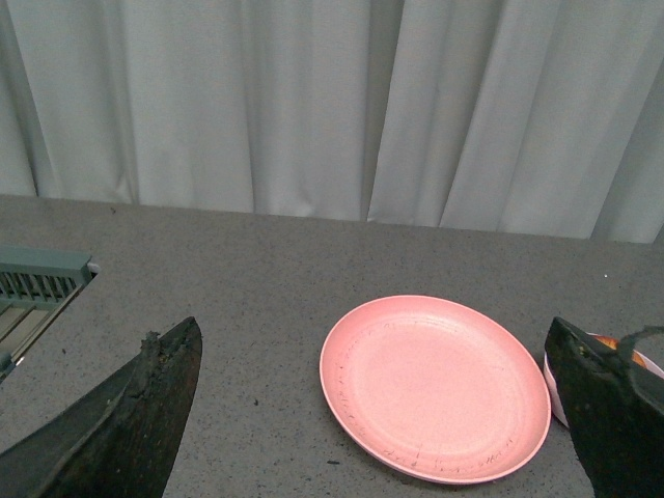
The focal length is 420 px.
Work out how far the gripper fingertips are from the plate at (434, 384). Roughly is fine.
Answer: 36 cm.
